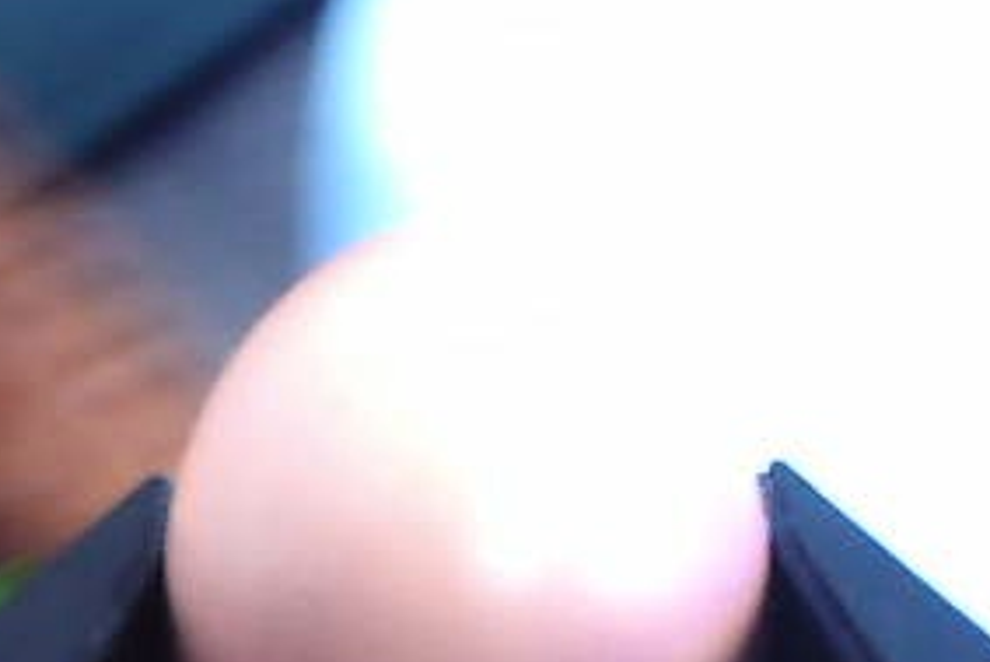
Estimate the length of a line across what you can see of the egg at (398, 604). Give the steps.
True size ≈ 3.6 cm
Edges: (173, 604), (760, 604)
Size in the image = 760 - 173 = 587 px
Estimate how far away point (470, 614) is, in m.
0.087
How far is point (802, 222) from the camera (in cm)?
21.3
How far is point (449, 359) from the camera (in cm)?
9.4
